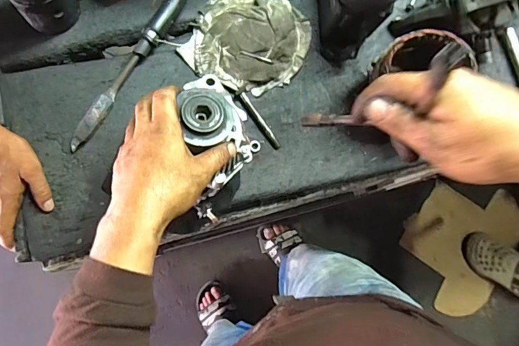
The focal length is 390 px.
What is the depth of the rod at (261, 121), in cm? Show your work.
Endpoints: (239, 93), (278, 149)
True size ≈ 10.1 cm
Size in pixels = √((278 - 239)² + (149 - 93)²) = 68 px
Distance = focal length · true size / size in pixels = 390 · 10.1 / 68 = 57.9 cm
